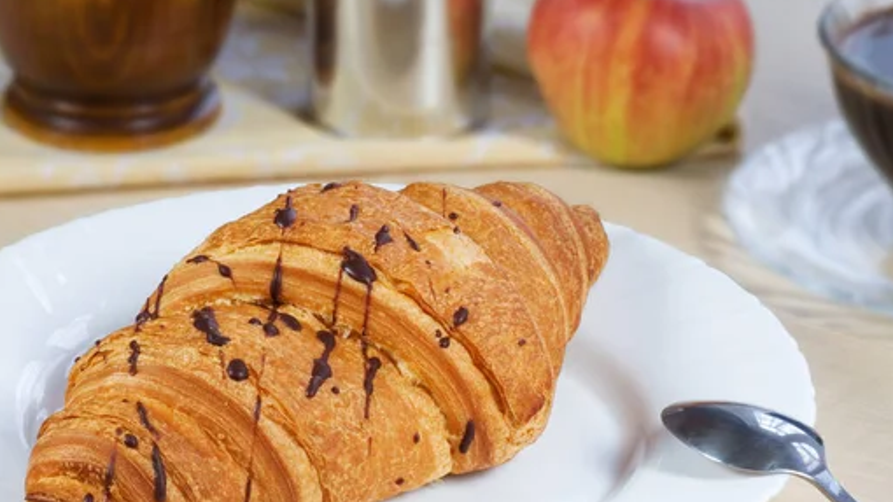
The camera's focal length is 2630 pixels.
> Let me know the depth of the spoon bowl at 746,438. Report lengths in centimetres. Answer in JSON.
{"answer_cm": 66.7}
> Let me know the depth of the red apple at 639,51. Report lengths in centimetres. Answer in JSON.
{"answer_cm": 87.4}
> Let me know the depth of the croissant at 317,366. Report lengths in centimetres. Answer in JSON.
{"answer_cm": 64.1}
